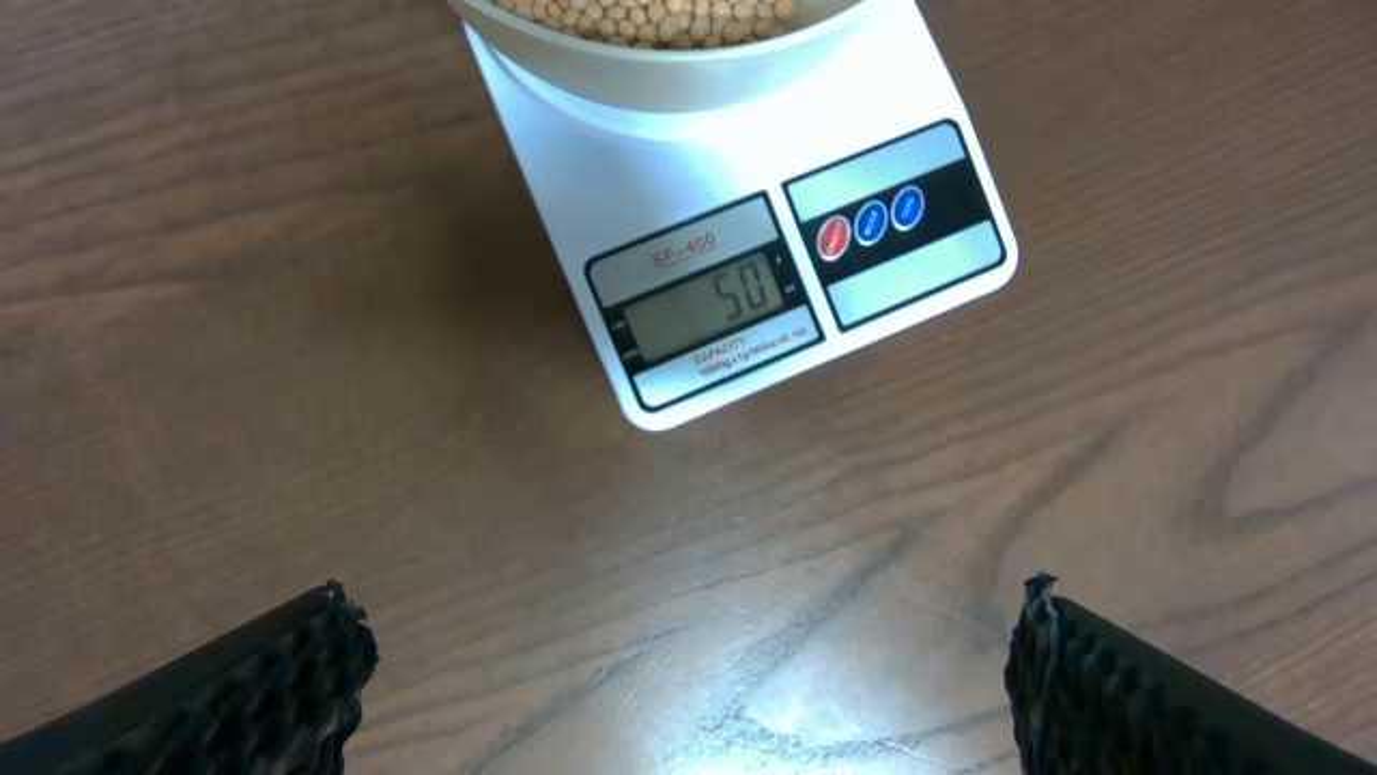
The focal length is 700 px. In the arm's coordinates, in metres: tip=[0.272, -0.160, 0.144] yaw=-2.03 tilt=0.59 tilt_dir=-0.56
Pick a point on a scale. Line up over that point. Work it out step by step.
Scale: at (777, 224)
Where the gripper would land: (658, 541)
Error right in the picture ≈ 0.037 m
Error up in the picture ≈ 0.108 m
Picture right, in the arm's axes = (cos(yaw), sin(yaw)) = (cos(-2.03), sin(-2.03)) = (-0.443, -0.896)
Picture up, in the arm's axes = (-sin(yaw), cos(yaw)) = (0.896, -0.443)
Move = error right × picture right + error up × picture up = 0.037 × (-0.443, -0.896) + 0.108 × (0.896, -0.443) = (0.080, -0.081) m
Goal = tip + move = (0.272, -0.160) + (0.080, -0.081) = (0.352, -0.241) m
Distance to move = √(0.080² + (-0.081)²) = 0.114 m
Lined up already (within 0.02 m)? 0.114 ≥ 0.02, so no
